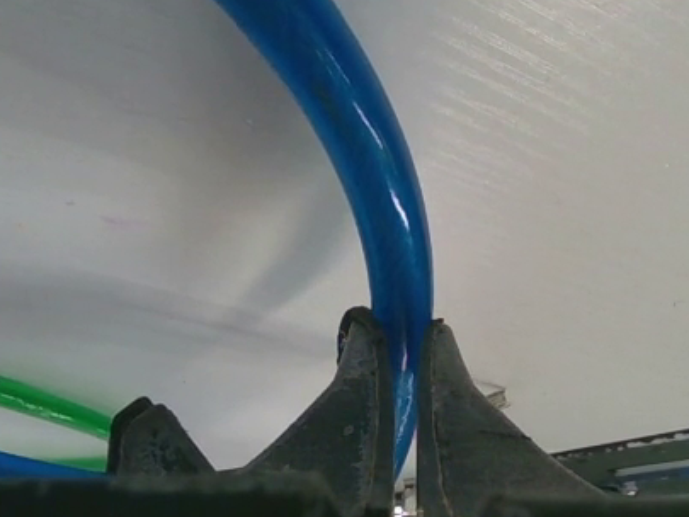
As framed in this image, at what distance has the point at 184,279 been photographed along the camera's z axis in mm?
217

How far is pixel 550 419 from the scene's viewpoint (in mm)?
322

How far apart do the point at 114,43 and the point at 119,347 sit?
0.186 metres

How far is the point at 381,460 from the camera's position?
8.2 cm

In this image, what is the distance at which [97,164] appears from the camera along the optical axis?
0.161 metres

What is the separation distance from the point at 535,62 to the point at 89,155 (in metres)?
0.095

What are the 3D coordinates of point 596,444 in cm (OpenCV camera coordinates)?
(12.8, 9.4, 36.1)

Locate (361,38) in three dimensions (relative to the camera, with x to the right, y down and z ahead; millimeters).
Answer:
(3, -34, 114)

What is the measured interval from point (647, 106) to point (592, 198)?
0.032 m

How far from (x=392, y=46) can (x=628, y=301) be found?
0.379 feet

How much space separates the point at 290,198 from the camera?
165mm

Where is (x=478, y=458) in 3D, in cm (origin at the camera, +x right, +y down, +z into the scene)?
(1.5, 2.2, 7.9)

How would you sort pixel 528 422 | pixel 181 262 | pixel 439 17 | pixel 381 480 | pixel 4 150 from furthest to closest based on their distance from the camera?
pixel 528 422, pixel 181 262, pixel 4 150, pixel 439 17, pixel 381 480

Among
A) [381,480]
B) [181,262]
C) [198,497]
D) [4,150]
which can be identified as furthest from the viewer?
[181,262]

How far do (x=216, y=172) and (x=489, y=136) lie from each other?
0.193 feet

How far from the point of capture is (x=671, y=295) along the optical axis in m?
0.189

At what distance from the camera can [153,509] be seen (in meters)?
0.035

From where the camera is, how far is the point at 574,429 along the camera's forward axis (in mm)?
336

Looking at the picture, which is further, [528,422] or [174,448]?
[528,422]

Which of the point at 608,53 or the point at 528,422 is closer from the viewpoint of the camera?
the point at 608,53

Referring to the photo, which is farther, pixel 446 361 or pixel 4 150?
pixel 4 150

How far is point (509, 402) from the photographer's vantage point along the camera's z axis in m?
0.303
